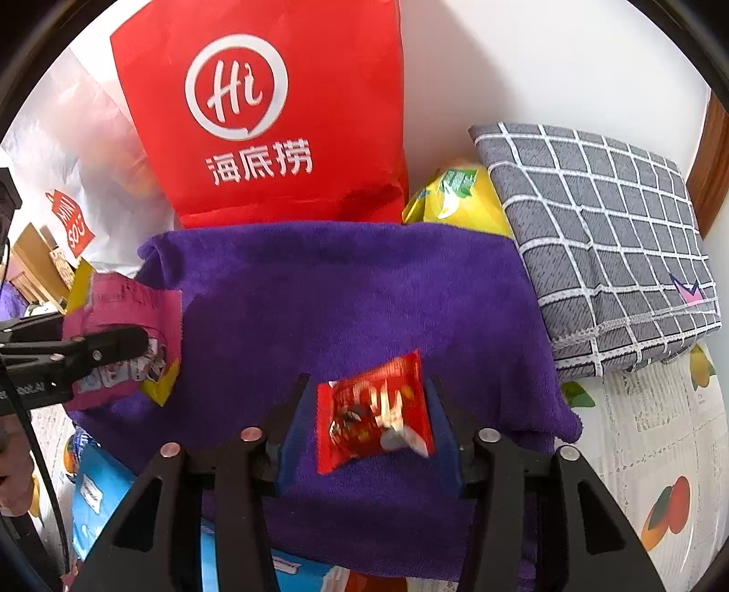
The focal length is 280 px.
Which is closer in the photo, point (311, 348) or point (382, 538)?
point (382, 538)

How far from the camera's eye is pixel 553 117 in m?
0.198

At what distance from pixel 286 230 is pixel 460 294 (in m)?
0.143

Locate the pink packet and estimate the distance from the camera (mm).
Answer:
(128,314), 131 mm

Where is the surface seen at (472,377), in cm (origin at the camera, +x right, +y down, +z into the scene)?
(6.0, 4.0, 15.5)

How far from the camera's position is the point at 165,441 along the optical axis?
13.8cm

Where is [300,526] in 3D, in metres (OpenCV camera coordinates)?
(-0.036, 0.112, 0.110)

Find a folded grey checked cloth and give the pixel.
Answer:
(602, 237)

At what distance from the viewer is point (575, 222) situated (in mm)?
174

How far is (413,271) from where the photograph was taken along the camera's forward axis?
0.205 meters

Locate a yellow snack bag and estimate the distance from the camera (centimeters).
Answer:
(460,201), 20.3 centimeters

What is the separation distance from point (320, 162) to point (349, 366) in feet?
0.467

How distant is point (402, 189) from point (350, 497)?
21.0 centimetres

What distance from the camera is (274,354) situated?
0.179 metres

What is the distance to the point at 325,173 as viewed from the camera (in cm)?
18.6

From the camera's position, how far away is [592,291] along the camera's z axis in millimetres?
147

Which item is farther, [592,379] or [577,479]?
[592,379]

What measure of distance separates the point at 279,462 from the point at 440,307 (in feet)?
0.482

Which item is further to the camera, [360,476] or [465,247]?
[465,247]

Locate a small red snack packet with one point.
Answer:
[372, 415]

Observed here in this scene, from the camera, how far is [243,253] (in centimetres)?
22.7
